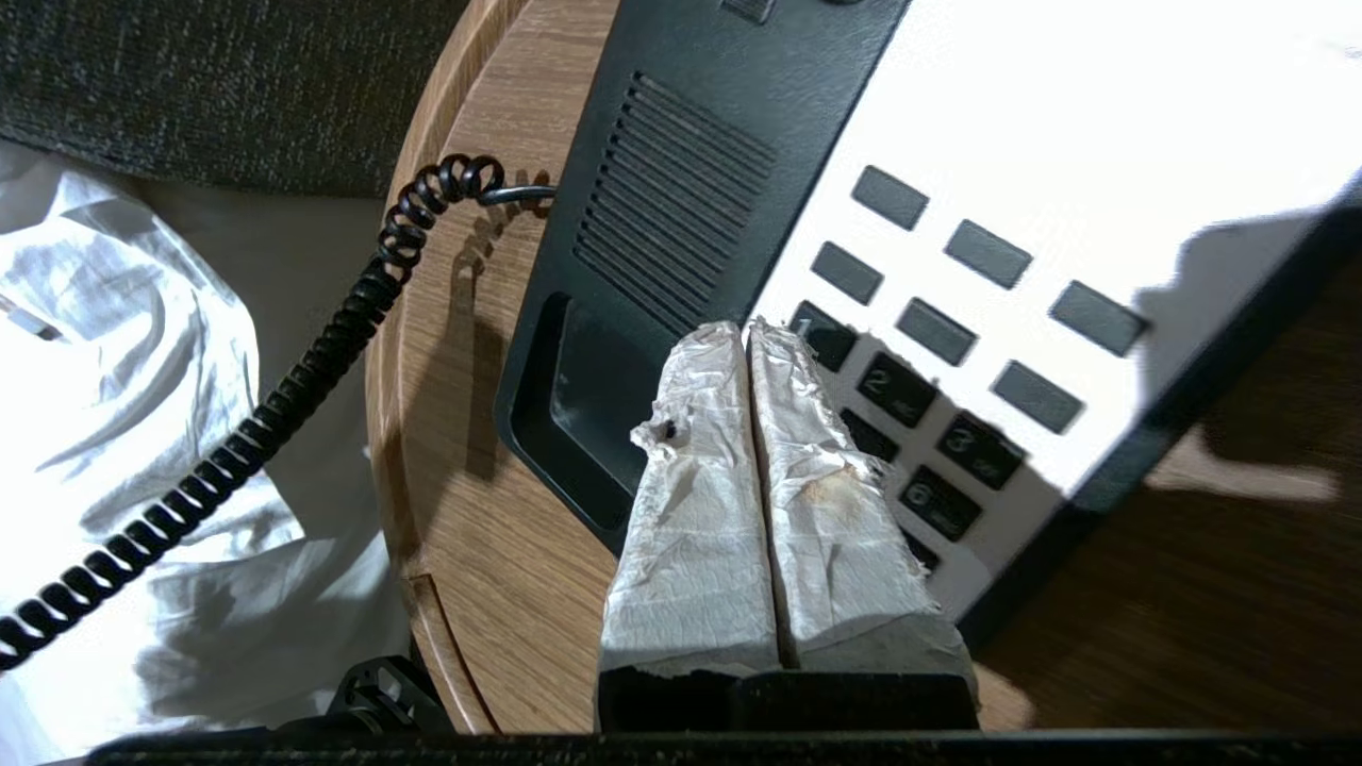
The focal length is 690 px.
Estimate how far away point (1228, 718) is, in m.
0.145
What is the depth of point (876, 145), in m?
0.133
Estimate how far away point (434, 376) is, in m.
0.284
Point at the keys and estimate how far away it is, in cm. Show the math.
Pixel: (936, 330)
Edge pixels: (904, 312), (966, 351)
Apparent size = √((966 - 904)² + (351 - 312)²) = 73 px
Real size ≈ 1.4 cm
Depth = focal length · real size / apparent size = 690 · 1.4 / 73 = 13.2 cm
